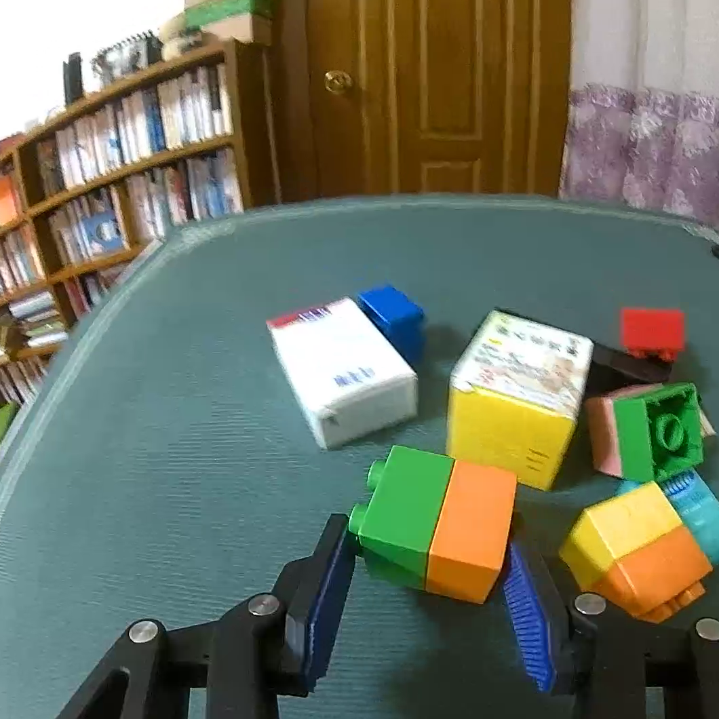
the green-and-orange brick at (443, 529) breadth = 4.2 centimetres
the white box at (344, 373) breadth = 5.0 centimetres
longest side of the blue brick at (392, 319) = 4.1 centimetres
the yellow-orange brick at (631, 543) depth value = 11.3 centimetres
front-most of the green table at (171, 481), the green-and-orange brick at (443, 529) = the green-and-orange brick
greater camera distance (the yellow medicine box at (514, 400), the blue brick at (392, 319)) = the blue brick
